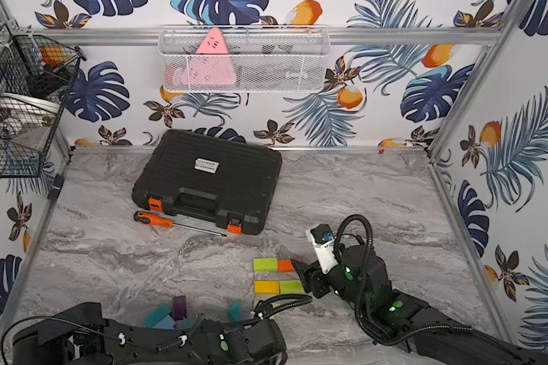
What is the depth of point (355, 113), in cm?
117.8
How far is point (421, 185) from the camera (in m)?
1.155
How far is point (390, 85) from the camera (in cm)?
109.3
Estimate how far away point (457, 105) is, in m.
1.106
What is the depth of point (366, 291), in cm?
63.3
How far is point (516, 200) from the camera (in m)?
0.917
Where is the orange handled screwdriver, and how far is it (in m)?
(141, 218), 1.044 m
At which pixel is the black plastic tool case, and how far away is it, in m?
(229, 183), 1.043 m
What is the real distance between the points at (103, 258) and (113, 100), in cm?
46.9
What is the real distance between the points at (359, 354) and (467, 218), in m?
0.558
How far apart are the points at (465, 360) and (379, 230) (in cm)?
55.3
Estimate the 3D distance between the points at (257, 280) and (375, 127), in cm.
63.7
